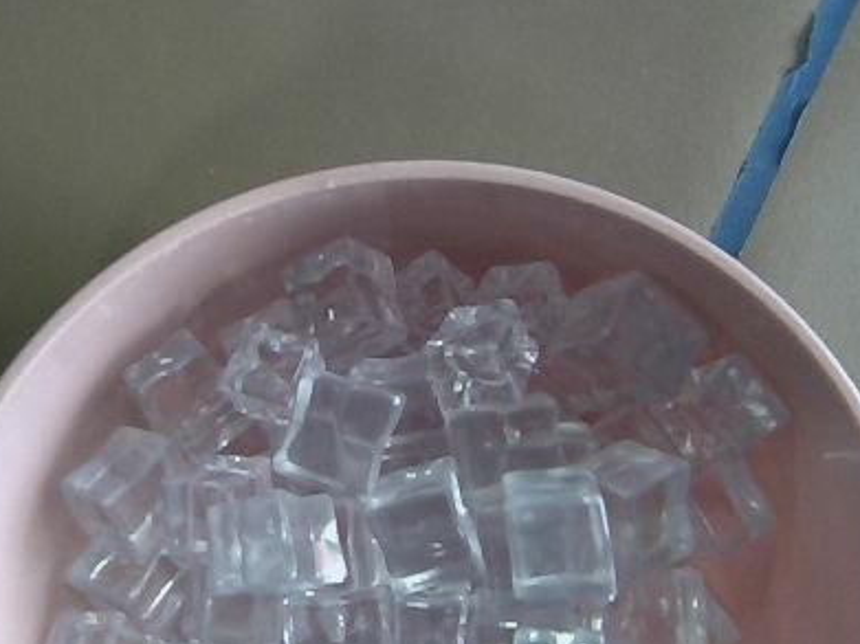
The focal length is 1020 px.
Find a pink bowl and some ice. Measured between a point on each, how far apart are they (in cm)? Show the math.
Pink bowl: pixel (830, 596), depth ≈ 22.5 cm
Ice: pixel (342, 284), depth ≈ 24.1 cm
Difference across the image ≈ 12.8 cm
Depth difference = 24.1 − 22.5 = 1.6 cm
Straight-line distance = √(difference across the image² + depth difference²) = √(12.8² + 1.6²) = 12.9 cm
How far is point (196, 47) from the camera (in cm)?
28.9
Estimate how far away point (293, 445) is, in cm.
22.8
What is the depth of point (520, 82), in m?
0.291
